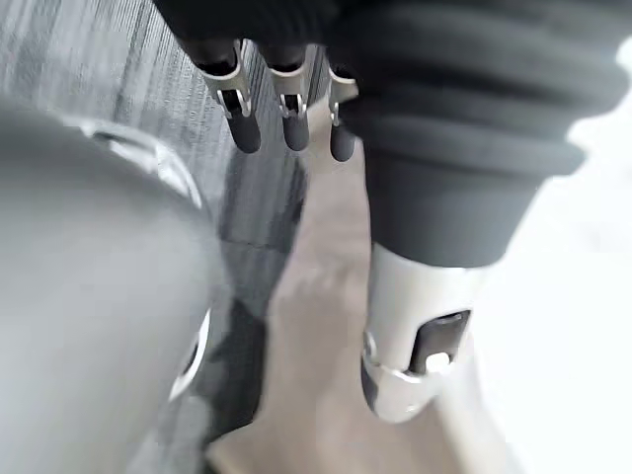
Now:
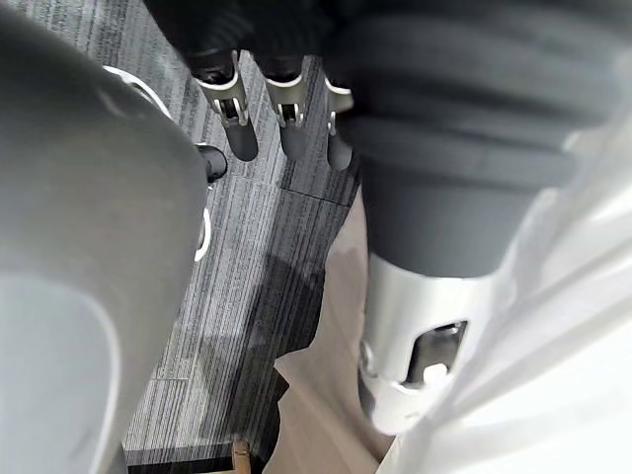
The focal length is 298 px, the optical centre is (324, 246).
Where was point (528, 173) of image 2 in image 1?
on the gripper
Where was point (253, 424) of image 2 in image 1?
out of view
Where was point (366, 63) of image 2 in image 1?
on the gripper
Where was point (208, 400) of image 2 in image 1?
out of view
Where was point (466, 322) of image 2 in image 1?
on the gripper
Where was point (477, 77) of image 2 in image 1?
on the gripper
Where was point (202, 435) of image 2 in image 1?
out of view
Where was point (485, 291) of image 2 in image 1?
on the gripper
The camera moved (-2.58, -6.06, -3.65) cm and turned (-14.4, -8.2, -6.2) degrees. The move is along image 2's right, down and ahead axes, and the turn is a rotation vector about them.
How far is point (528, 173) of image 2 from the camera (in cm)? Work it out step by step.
In image 1: it moves with the camera, so can't triangulate
Depth ≈ 5.2 cm
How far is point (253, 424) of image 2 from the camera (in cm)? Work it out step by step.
In image 1: out of view, so can't triangulate
Depth ≈ 77.4 cm
